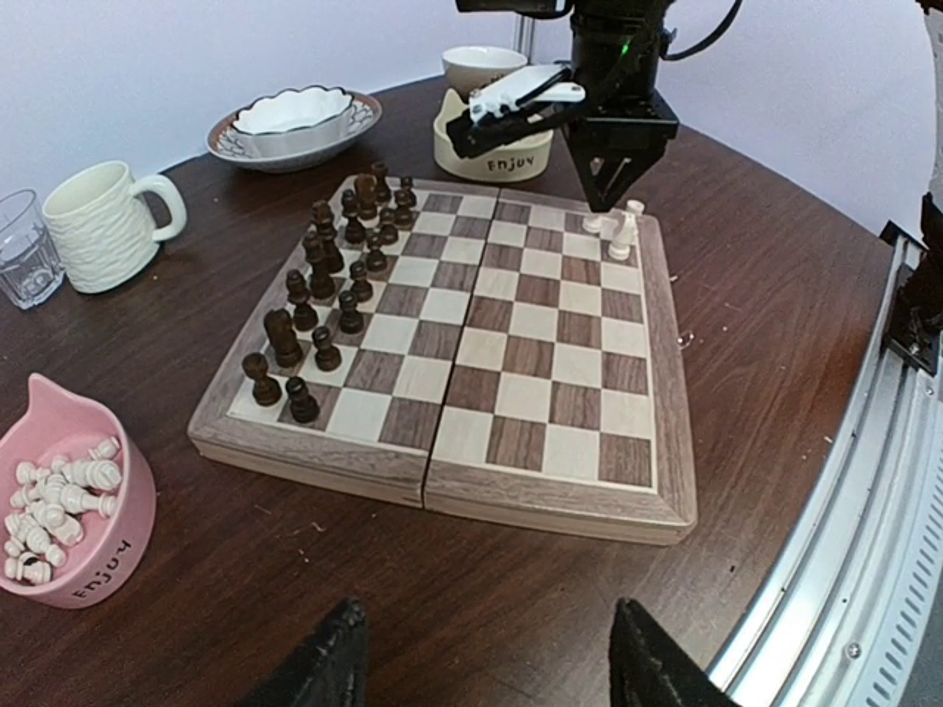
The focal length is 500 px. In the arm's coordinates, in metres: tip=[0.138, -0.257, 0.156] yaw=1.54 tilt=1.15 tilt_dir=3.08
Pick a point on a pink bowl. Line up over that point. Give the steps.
Pink bowl: pixel (64, 423)
Going straight down, the gripper lands at: (464, 683)
Gap right in the picture ~ -0.263 m
Gap up in the picture ~ 0.105 m
Picture right, in the arm's axes = (cos(yaw), sin(yaw)) = (cos(1.54), sin(1.54)) = (0.031, 1.000)
Picture up, in the arm's axes = (-sin(yaw), cos(yaw)) = (-1.000, 0.031)
Move = gap right * picture right + gap up * picture up = -0.263 * (0.031, 1.000) + 0.105 * (-1.000, 0.031) = (-0.113, -0.260) m
Goal = tip + move = (0.138, -0.257) + (-0.113, -0.260) = (0.025, -0.517) m
Length of the move = sqrt((-0.113)**2 + (-0.260)**2) = 0.283 m
Lined up before moving (within 0.02 m)? 0.283 >= 0.02, so no
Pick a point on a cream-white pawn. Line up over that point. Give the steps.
Cream-white pawn: pixel (106, 449)
Going straight down, the gripper lands at: (464, 683)
Gap right in the picture ~ -0.225 m
Gap up in the picture ~ 0.096 m
Picture right, in the arm's axes = (cos(yaw), sin(yaw)) = (cos(1.54), sin(1.54)) = (0.031, 1.000)
Picture up, in the arm's axes = (-sin(yaw), cos(yaw)) = (-1.000, 0.031)
Move = gap right * picture right + gap up * picture up = -0.225 * (0.031, 1.000) + 0.096 * (-1.000, 0.031) = (-0.103, -0.222) m
Goal = tip + move = (0.138, -0.257) + (-0.103, -0.222) = (0.035, -0.479) m
Length of the move = sqrt((-0.103)**2 + (-0.222)**2) = 0.245 m
Lined up before moving (within 0.02 m)? 0.245 >= 0.02, so no
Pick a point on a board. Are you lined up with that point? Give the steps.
Board: pixel (506, 389)
Going straight down, the gripper lands at: (464, 683)
Gap right in the picture ~ 0.017 m
Gap up in the picture ~ 0.155 m
Picture right, in the arm's axes = (cos(yaw), sin(yaw)) = (cos(1.54), sin(1.54)) = (0.031, 1.000)
Picture up, in the arm's axes = (-sin(yaw), cos(yaw)) = (-1.000, 0.031)
Move = gap right * picture right + gap up * picture up = 0.017 * (0.031, 1.000) + 0.155 * (-1.000, 0.031) = (-0.154, 0.022) m
Goal = tip + move = (0.138, -0.257) + (-0.154, 0.022) = (-0.016, -0.235) m
Length of the move = sqrt((-0.154)**2 + 0.022**2) = 0.156 m
Lined up (within 0.02 m)? 0.156 >= 0.02, so no
